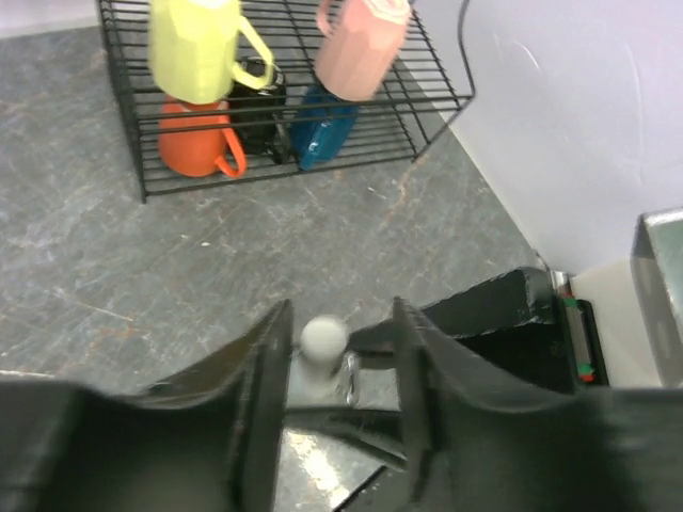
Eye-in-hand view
[INFO] less depth (the spot at (x=102, y=51) vs the spot at (x=403, y=57)): the spot at (x=102, y=51)
[INFO] farther from lens, the spot at (x=37, y=281) or the spot at (x=80, y=42): the spot at (x=80, y=42)
[INFO] foreground pick, the spot at (x=328, y=181) vs the spot at (x=288, y=79): the spot at (x=288, y=79)
[INFO] direct distance the spot at (x=403, y=57)–the spot at (x=288, y=79): 0.360 m
[INFO] Distance (the spot at (x=37, y=281), the spot at (x=102, y=51)): 0.328 m
